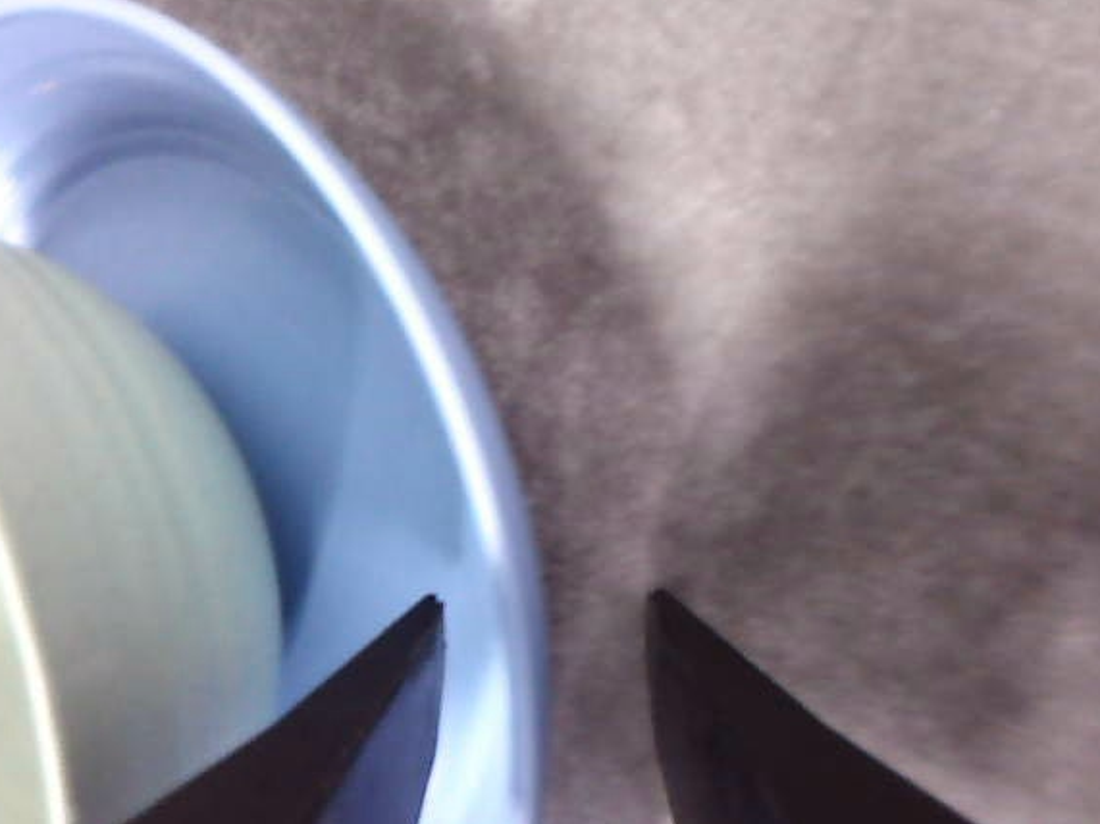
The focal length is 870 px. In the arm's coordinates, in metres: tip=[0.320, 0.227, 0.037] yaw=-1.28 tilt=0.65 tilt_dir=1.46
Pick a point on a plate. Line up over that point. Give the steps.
Plate: pixel (89, 133)
Spot straight below the gripper: (550, 623)
Offset right in the image ≈ -0.098 m
Offset up in the image ≈ 0.074 m
Image right, in the arm's axes = (cos(yaw), sin(yaw)) = (cos(-1.28), sin(-1.28)) = (0.287, -0.958)
Image up, in the arm's axes = (-sin(yaw), cos(yaw)) = (0.958, 0.287)
Move = offset right × image right + offset up × image up = -0.098 × (0.287, -0.958) + 0.074 × (0.958, 0.287) = (0.043, 0.115) m
Target = tip + move = (0.320, 0.227) + (0.043, 0.115) = (0.363, 0.342) m
Length of the move = √(0.043² + 0.115²) = 0.123 m
Lined up before moving (within 0.02 m)? 0.123 ≥ 0.02, so no
